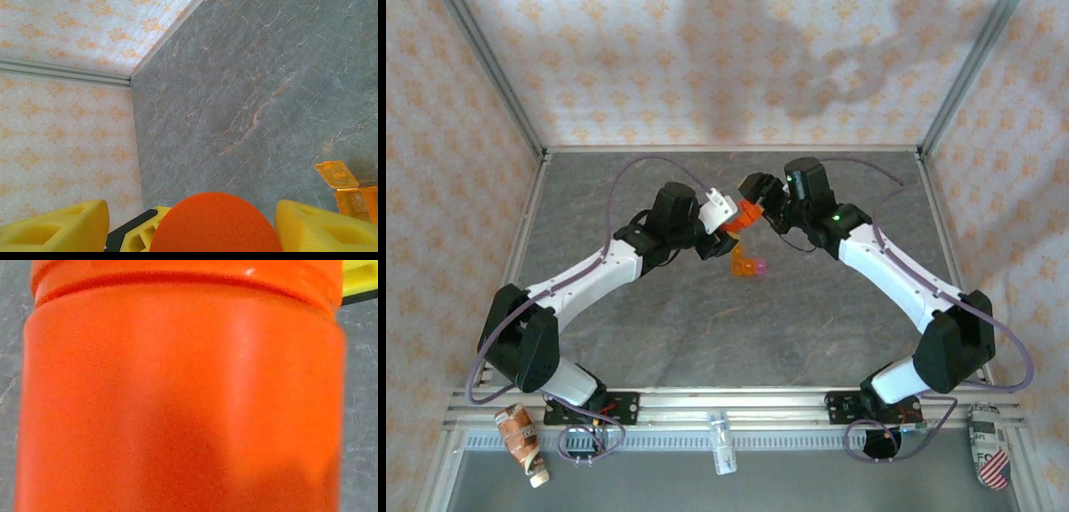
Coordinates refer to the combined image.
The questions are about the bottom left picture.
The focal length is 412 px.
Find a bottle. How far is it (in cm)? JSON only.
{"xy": [176, 487], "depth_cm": 5.2}
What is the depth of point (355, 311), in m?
0.376
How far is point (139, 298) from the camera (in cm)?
5.1
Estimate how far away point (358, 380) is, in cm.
33.9
